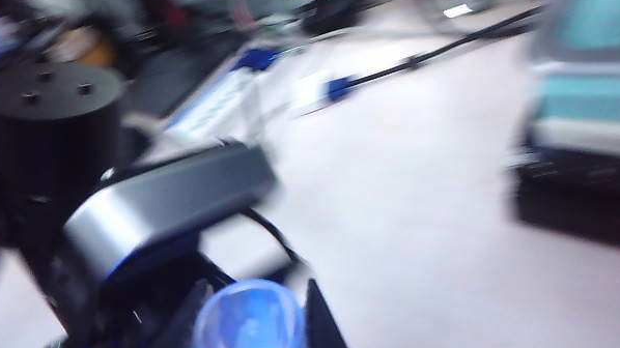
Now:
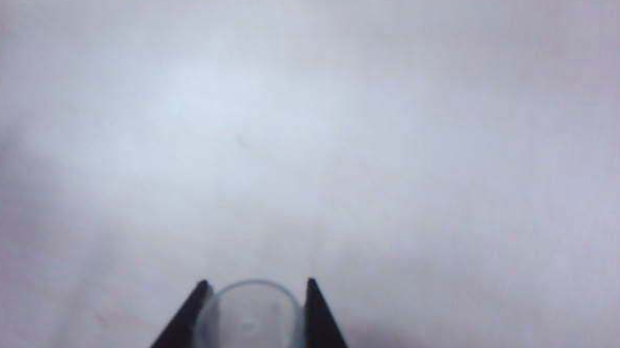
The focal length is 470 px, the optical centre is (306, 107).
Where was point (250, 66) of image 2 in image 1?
[511, 301]
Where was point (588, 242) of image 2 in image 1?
out of view
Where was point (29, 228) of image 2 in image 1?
out of view
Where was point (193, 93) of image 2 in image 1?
[477, 308]
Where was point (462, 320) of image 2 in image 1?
out of view
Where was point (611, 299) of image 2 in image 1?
out of view
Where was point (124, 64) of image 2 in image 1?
[433, 280]
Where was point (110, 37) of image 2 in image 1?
[422, 261]
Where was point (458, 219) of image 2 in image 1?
out of view
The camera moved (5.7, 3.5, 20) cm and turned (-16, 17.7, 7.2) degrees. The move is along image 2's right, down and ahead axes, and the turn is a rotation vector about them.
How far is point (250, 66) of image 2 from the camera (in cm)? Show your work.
Same point in image 1: (511, 301)
Lens distortion: small
With the camera's turn undone = (511, 301) rotated by (16, -17.7, -7.2) degrees = (358, 136)
Parallax in x = 358 - 250 = 108 px
Pixels from centre = 358 - 306 = 52 px
Depth = (focal length * move right - pixels from centre * move ahead) / parallax = (470 * 5.7 - 52 * 20) / 108 = (2679 - 1040) / 108 = 1639 / 108 = 15.2 cm
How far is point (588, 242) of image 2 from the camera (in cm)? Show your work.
Same point in image 1: out of view, so can't triangulate
Depth: about 10.3 cm
